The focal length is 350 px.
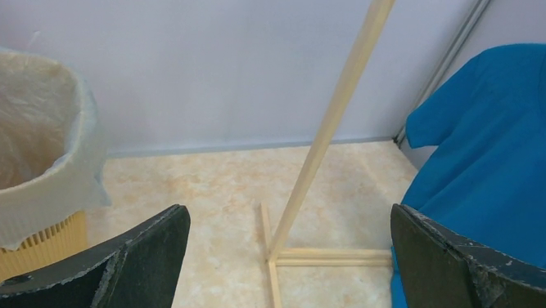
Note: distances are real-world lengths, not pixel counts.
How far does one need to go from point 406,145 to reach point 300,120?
357 millimetres

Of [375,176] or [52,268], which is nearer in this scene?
[52,268]

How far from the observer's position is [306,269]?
26.64 inches

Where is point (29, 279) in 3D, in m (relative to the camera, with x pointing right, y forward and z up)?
(-0.053, 0.077, -0.027)

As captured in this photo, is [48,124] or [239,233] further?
[239,233]

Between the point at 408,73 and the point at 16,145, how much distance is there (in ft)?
2.99

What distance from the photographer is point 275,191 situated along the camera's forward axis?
2.666 feet

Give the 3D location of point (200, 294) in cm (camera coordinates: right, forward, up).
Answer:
(-12.3, 59.1, -23.8)

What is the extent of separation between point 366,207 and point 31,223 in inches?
26.71

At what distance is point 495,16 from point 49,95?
3.148ft

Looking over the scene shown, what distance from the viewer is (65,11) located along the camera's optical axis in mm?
589

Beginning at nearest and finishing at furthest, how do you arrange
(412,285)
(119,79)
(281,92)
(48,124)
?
(412,285) → (48,124) → (119,79) → (281,92)

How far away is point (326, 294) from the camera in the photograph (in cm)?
64.6

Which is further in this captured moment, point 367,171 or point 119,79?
point 367,171

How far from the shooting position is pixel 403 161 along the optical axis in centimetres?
103.0

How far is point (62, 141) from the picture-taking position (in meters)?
0.51

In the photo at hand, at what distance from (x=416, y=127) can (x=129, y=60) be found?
0.59 meters

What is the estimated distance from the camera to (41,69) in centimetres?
46.4

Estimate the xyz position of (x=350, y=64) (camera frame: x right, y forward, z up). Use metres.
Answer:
(0.086, 0.389, 0.099)

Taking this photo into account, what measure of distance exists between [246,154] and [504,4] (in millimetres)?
722

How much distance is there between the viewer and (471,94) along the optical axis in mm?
633

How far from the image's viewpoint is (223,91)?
80.1 cm

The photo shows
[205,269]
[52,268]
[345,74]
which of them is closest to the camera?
[52,268]
